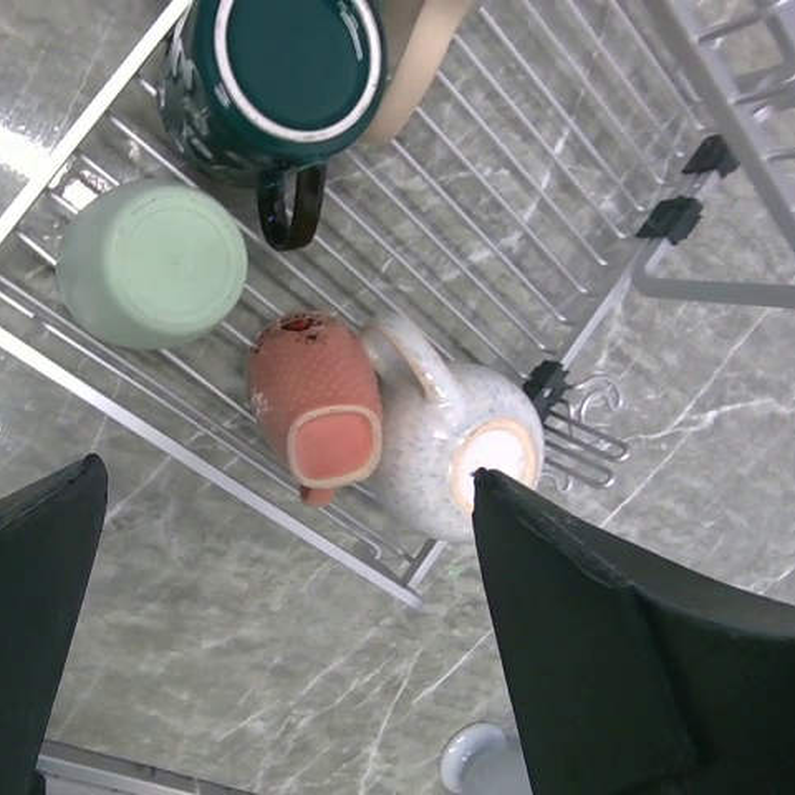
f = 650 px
(1) Would 'it's to the right of the pale green cup @ (153, 267)' be a correct hint for locating the red-brown cup @ (317, 406) in this photo?
A: no B: yes
Solution: B
(2) Of the two sideways gaps around the pale green cup @ (153, 267), is the gap to the left border the smaller one?
A: yes B: no
Solution: A
